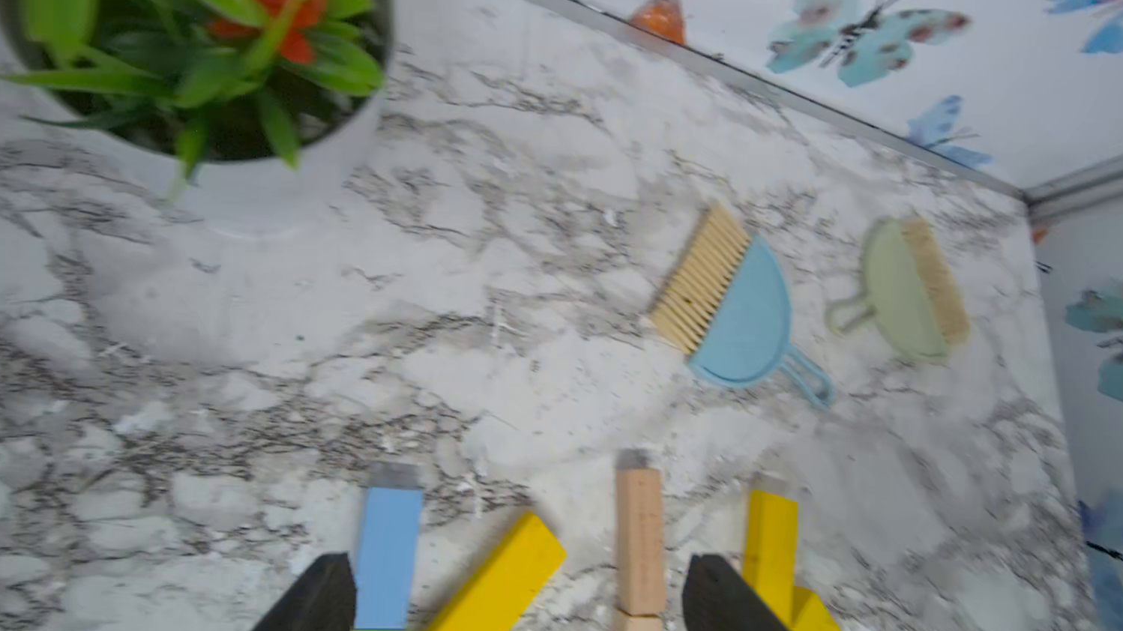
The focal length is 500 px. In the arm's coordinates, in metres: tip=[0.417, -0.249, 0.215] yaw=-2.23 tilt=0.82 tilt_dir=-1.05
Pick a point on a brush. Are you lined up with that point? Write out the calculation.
Brush: at (744, 318)
Spot straight below the gripper: (378, 491)
Gap right in the picture: about 0.264 m
Gap up in the picture: about 0.108 m
Picture right, in the arm's axes = (cos(yaw), sin(yaw)) = (cos(-2.23), sin(-2.23)) = (-0.612, -0.790)
Picture up, in the arm's axes = (-sin(yaw), cos(yaw)) = (0.790, -0.612)
Move = gap right * picture right + gap up * picture up = 0.264 * (-0.612, -0.790) + 0.108 * (0.790, -0.612) = (-0.076, -0.275) m
Goal = tip + move = (0.417, -0.249) + (-0.076, -0.275) = (0.341, -0.524) m
Length of the move = sqrt((-0.076)^2 + (-0.275)^2) = 0.285 m
Lined up (within 0.02 m)? 0.285 >= 0.02, so no
